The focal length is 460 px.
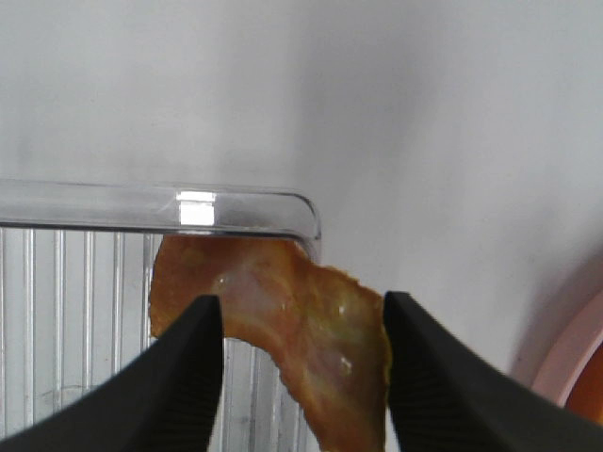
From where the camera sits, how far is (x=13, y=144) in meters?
0.176

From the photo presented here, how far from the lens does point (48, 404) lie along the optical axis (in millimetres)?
186

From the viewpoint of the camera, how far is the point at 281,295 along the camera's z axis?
17.0cm

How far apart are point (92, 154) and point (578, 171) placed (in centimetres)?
19.5

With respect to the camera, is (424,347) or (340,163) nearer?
(424,347)

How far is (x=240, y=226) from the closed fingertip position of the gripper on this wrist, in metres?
0.072

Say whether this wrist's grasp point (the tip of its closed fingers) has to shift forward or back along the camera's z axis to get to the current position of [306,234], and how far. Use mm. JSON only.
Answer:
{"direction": "forward", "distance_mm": 67}

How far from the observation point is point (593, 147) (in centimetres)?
19.3

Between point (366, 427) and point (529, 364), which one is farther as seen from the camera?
point (529, 364)

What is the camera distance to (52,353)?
18.4cm

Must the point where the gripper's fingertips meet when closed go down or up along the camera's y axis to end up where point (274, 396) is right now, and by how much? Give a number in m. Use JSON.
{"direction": "down", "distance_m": 0.047}

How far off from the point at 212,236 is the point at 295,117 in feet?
0.186

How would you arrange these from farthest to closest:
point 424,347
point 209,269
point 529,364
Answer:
1. point 529,364
2. point 209,269
3. point 424,347

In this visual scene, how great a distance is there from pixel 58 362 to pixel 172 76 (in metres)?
0.120

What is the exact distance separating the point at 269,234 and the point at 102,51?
0.093m

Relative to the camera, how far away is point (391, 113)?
0.610ft

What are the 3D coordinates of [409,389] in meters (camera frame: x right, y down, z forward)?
(0.023, 0.038, 0.097)

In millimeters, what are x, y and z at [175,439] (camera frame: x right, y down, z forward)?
(-21, 40, 79)

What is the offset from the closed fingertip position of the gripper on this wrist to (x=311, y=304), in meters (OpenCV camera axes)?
(0.003, -0.004, 0.009)

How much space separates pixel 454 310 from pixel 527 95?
9.3 centimetres

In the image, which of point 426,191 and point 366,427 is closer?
point 366,427

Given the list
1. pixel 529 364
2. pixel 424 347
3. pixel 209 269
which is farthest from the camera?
pixel 529 364

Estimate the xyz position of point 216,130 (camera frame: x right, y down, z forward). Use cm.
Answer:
(-3.3, -2.9, 18.2)

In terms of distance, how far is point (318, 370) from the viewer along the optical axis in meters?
0.125

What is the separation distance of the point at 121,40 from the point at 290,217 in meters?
0.093

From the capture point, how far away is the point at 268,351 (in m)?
0.174

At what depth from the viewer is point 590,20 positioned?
7.40 inches
